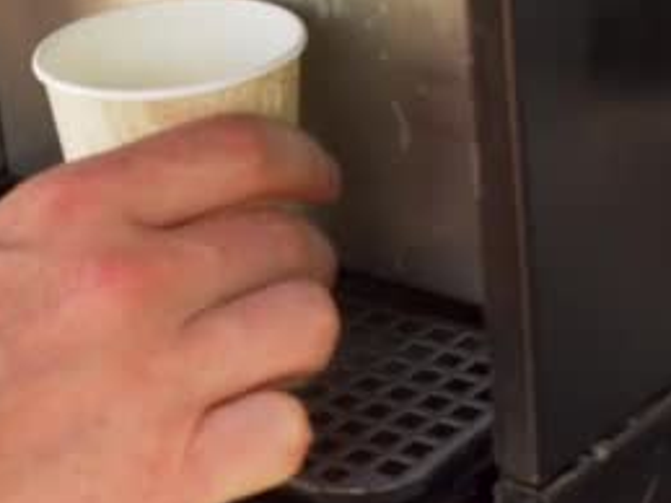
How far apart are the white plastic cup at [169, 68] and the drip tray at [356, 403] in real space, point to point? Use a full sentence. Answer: The segment joining the white plastic cup at [169, 68] and the drip tray at [356, 403] has a length of 12.4 cm.
